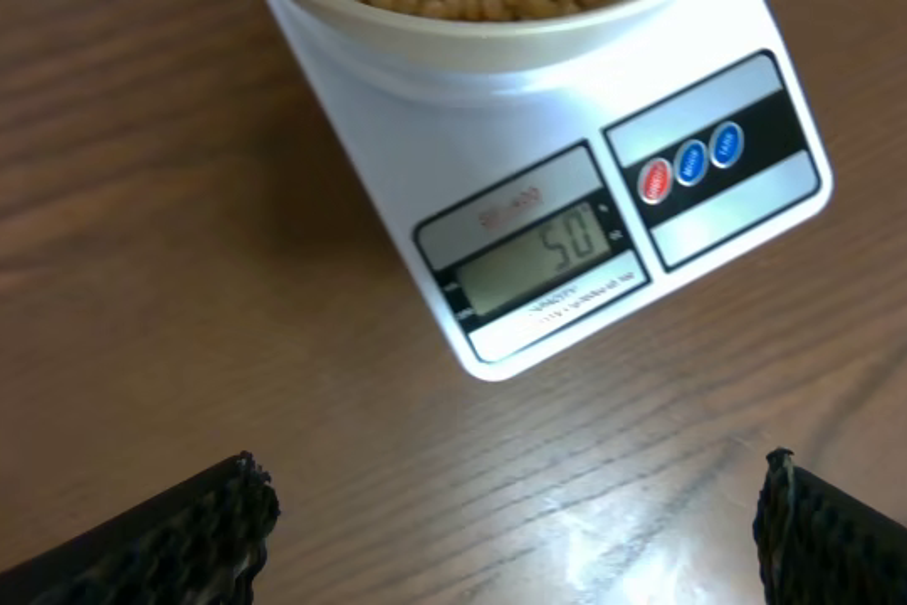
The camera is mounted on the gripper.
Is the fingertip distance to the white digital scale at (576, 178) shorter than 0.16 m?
Yes.

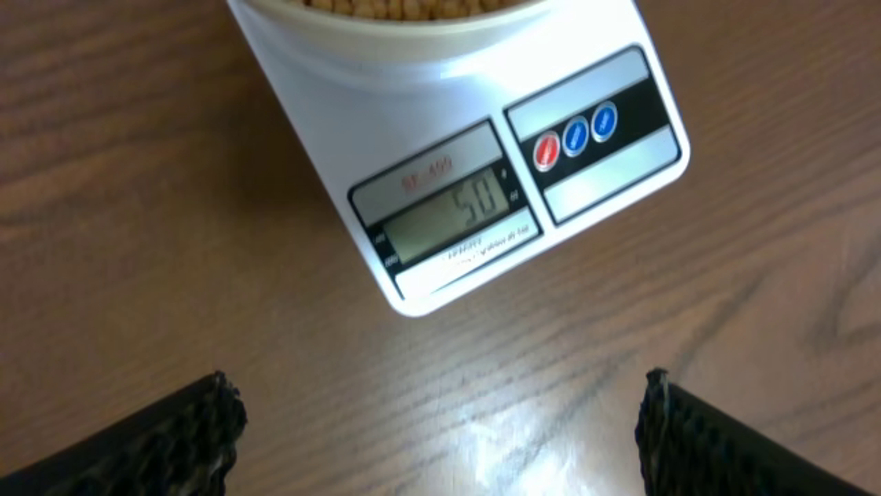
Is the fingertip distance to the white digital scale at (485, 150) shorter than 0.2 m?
Yes.

